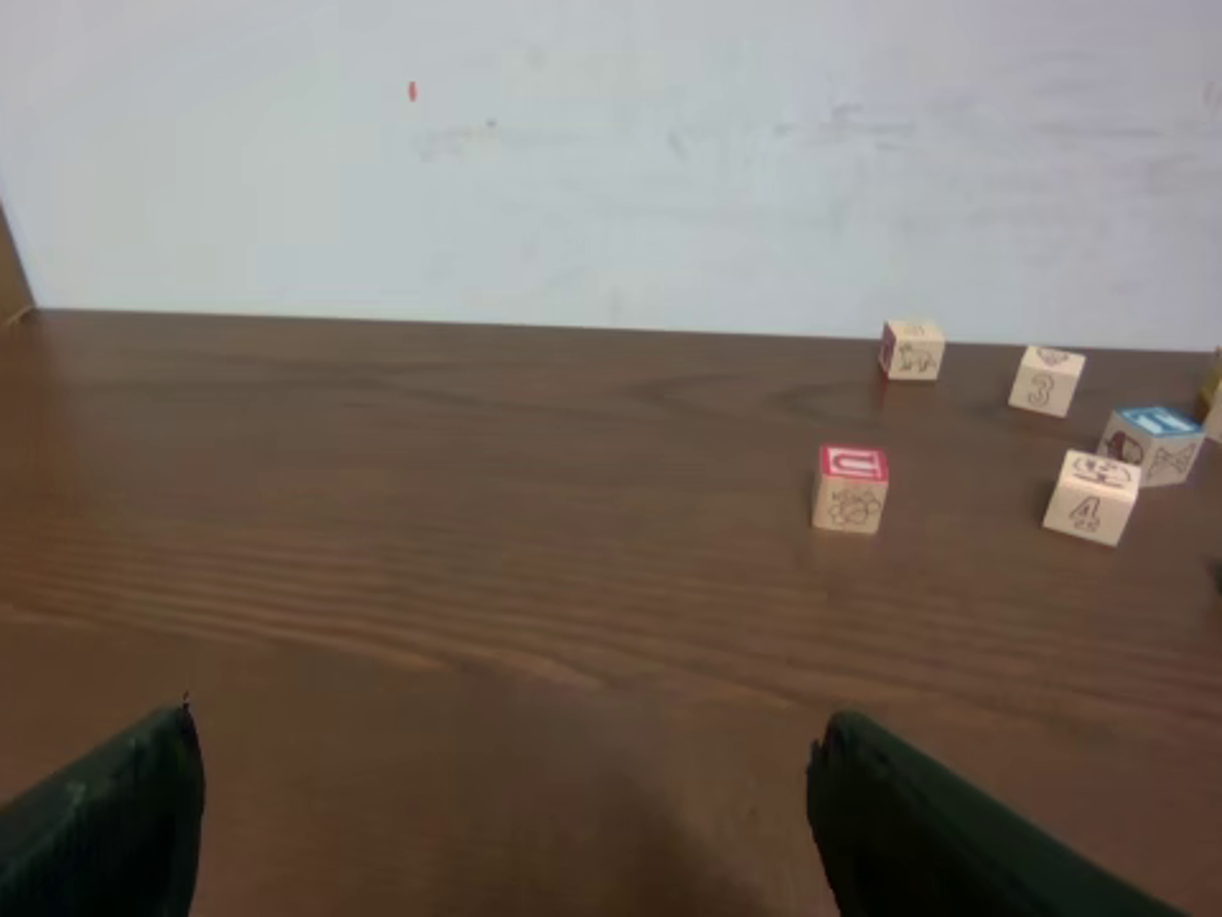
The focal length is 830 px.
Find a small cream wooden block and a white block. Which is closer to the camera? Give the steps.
Small cream wooden block: at (1098, 482), depth ≈ 37.1 cm
White block: at (1052, 368), depth ≈ 47.1 cm
Depths: 37.1 < 47.1
Answer: small cream wooden block
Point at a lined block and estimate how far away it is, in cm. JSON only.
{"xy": [1154, 436], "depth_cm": 40.1}
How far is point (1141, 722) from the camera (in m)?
0.293
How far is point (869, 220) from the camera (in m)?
0.538
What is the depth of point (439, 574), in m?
0.378
